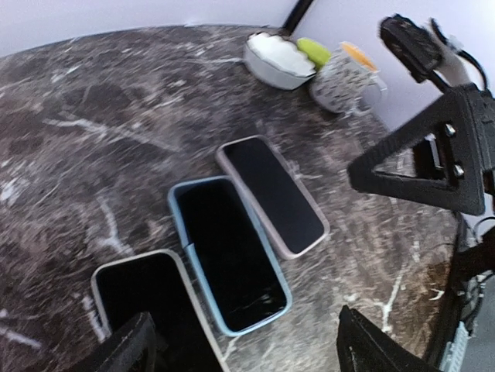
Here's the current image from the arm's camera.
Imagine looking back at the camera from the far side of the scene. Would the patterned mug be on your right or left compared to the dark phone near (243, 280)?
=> left
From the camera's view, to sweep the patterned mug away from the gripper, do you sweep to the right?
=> yes
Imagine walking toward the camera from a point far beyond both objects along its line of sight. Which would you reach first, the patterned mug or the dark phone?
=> the patterned mug
